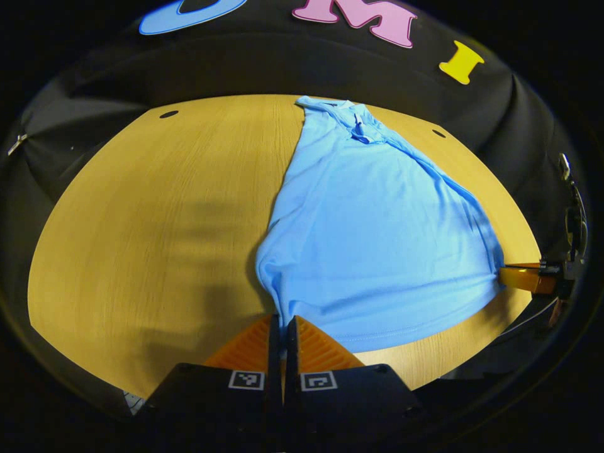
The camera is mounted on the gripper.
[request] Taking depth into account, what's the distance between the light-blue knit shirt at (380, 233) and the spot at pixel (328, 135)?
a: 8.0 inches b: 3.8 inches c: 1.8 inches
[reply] a
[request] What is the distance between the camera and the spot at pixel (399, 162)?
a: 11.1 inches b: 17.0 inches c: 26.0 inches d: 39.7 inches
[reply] a
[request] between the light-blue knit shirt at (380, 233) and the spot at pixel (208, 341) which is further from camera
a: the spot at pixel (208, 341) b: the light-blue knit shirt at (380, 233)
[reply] b
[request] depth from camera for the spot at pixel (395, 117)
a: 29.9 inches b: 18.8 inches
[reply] b
